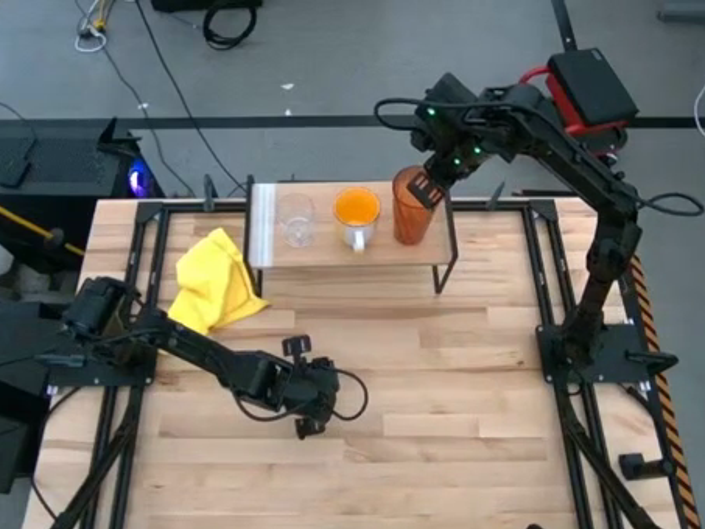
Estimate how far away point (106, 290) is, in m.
0.683
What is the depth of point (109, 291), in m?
0.686
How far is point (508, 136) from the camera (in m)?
0.633
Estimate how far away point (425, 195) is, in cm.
77.6
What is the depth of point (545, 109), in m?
0.633
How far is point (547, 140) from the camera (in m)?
0.627
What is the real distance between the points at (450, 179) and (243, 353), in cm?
42.8
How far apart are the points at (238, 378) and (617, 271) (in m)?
0.576
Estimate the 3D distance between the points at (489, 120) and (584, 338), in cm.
47.9
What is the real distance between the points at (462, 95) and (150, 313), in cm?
51.5
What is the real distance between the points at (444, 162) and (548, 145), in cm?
18.3
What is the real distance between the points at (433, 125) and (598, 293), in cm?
38.0
